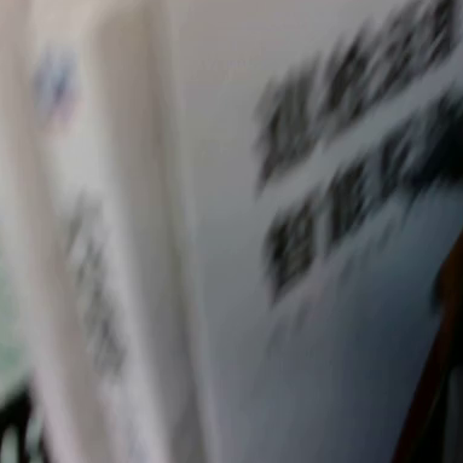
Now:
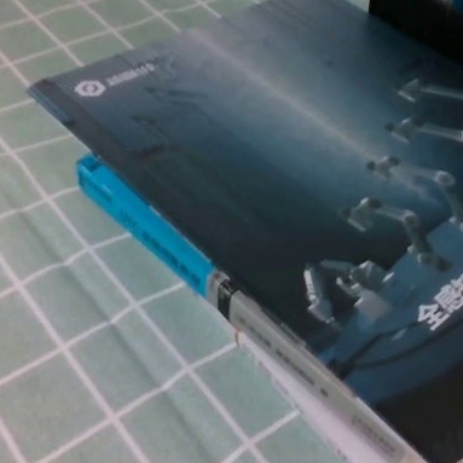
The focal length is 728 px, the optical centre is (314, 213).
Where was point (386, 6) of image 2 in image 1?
out of view
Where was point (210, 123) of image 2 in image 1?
out of view
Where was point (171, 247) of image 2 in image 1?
out of view
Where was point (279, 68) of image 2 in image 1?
out of view
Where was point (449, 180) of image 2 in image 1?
out of view
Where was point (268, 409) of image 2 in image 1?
out of view
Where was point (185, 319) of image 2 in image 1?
out of view
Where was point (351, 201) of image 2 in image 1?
out of view
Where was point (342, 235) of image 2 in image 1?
out of view
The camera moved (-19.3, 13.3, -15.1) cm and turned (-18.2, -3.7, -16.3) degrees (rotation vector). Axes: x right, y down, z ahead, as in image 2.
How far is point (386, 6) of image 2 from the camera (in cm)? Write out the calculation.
In image 1: out of view, so can't triangulate
Estimated depth ≈ 53.1 cm
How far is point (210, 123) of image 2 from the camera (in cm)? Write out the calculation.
In image 1: out of view, so can't triangulate
Estimated depth ≈ 43.8 cm
